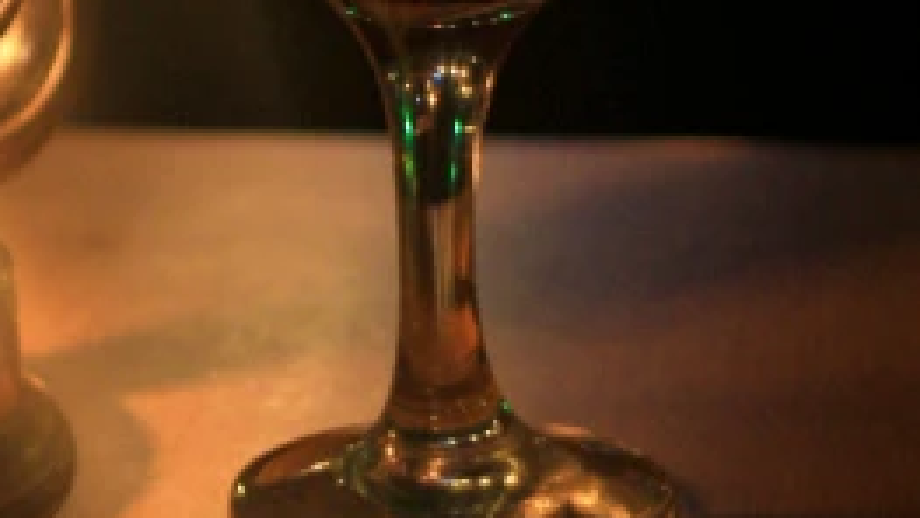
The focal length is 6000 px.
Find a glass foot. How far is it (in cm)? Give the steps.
Location: (456, 509)
Edges: (232, 509), (676, 509)
Size in pixels = 676 − 232 = 444 px
Actual size ≈ 5.9 cm
Distance from the camera = focal length × actual size ÷ size in pixels = 6000 × 5.9 ÷ 444 = 79.7 cm
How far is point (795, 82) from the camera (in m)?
1.030
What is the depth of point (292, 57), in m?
1.042
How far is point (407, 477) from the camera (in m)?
0.802
